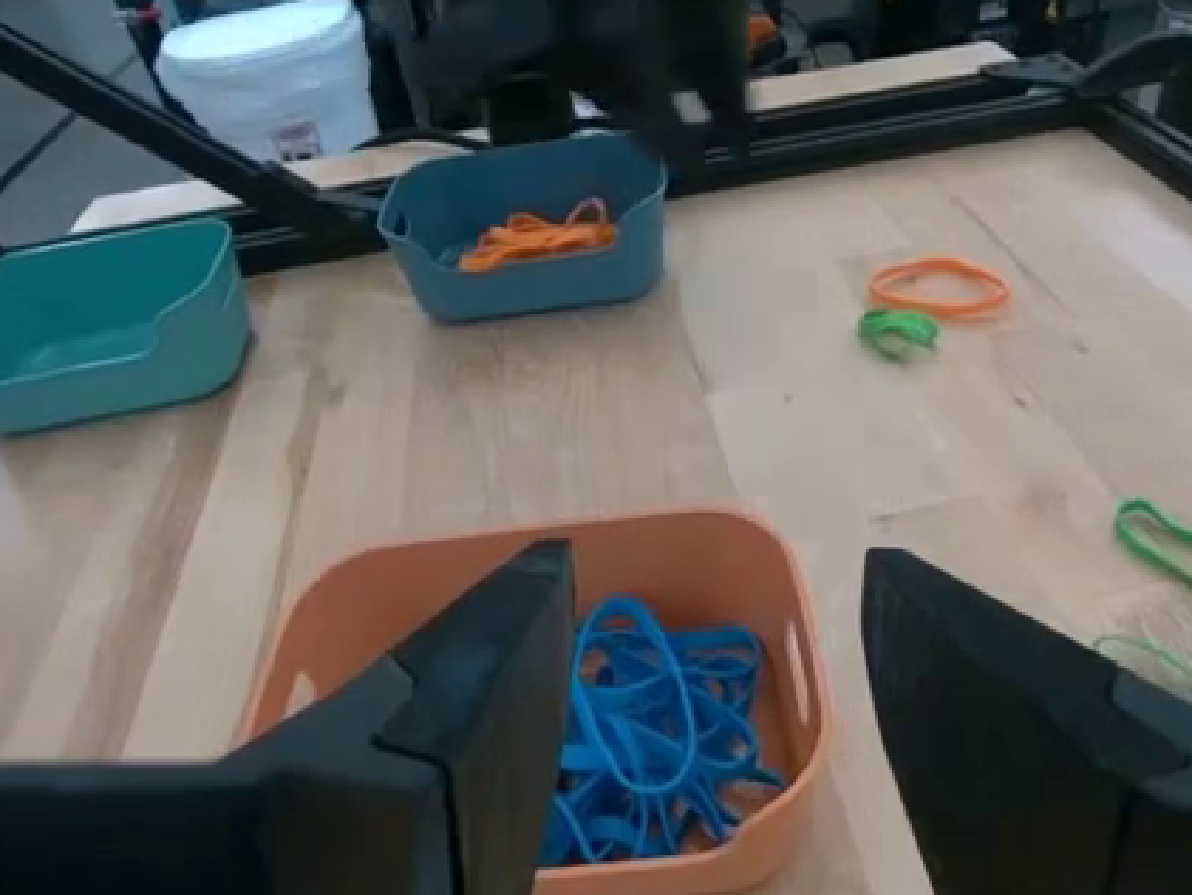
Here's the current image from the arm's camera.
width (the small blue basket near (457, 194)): 14.2 cm
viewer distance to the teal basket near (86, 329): 53.2 cm
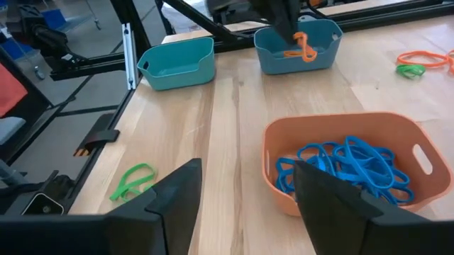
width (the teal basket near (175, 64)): 14.2 cm
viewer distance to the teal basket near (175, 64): 52.7 cm
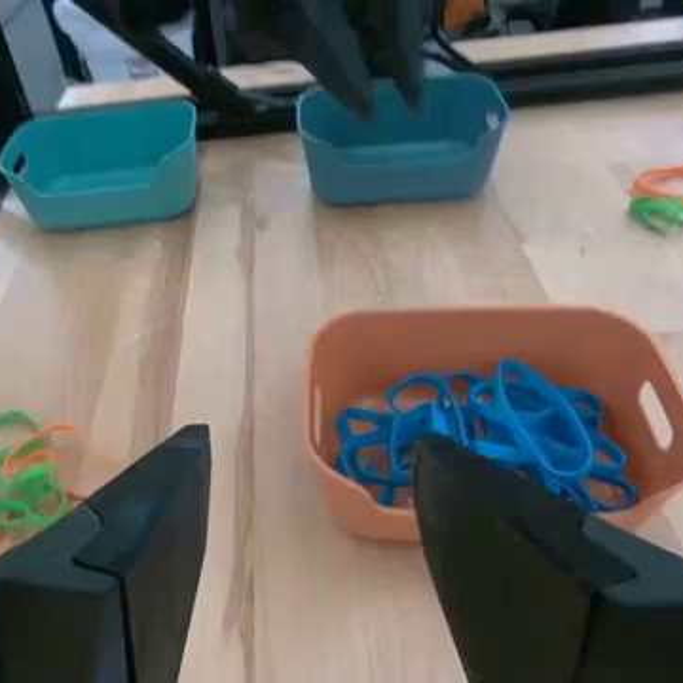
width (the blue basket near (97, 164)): 14.4 cm
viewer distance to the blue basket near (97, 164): 55.4 cm
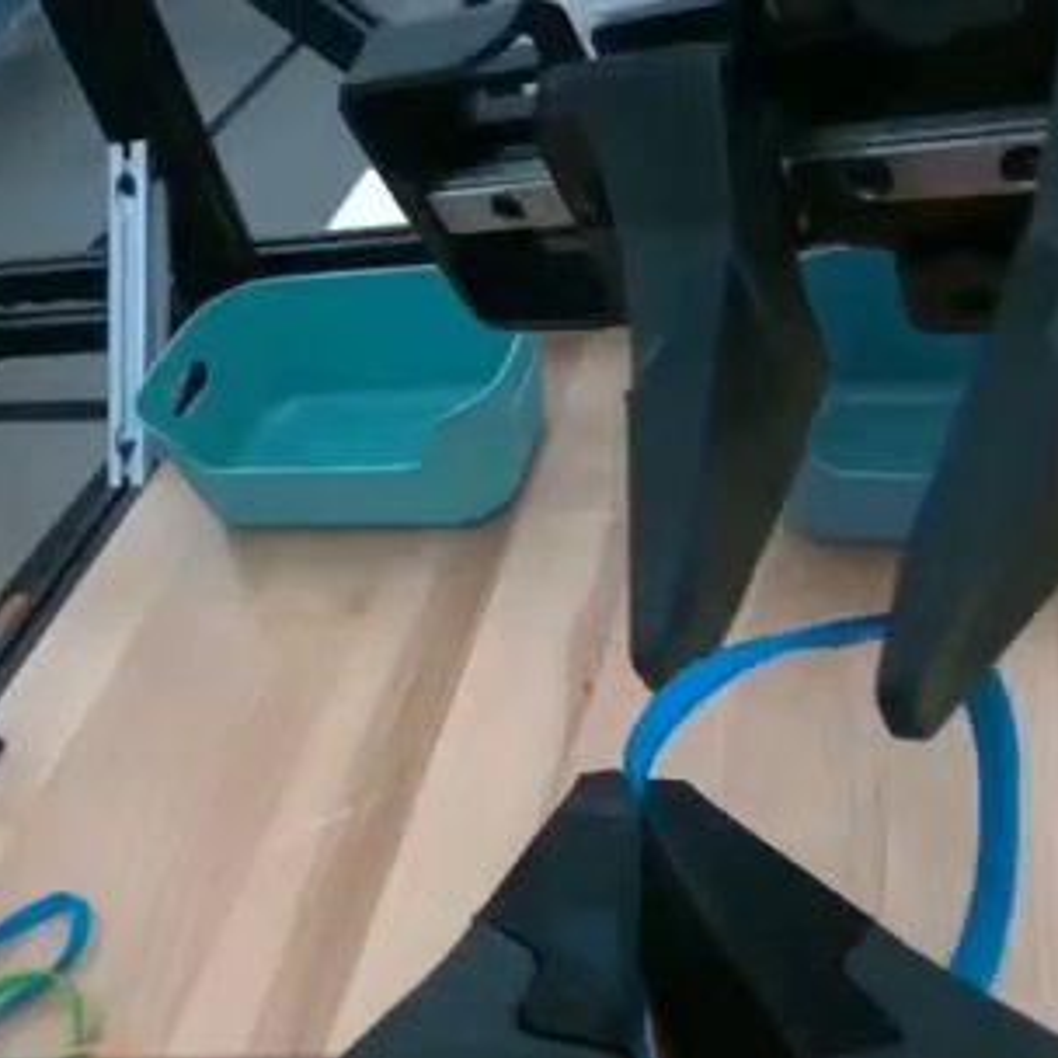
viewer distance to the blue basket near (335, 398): 50.4 cm
